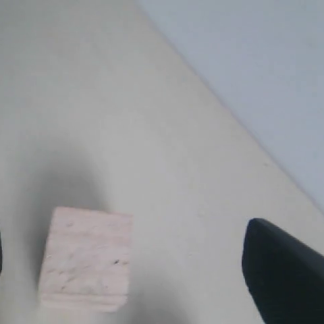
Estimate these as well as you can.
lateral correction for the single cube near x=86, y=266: left
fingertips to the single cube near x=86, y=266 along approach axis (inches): 3.4
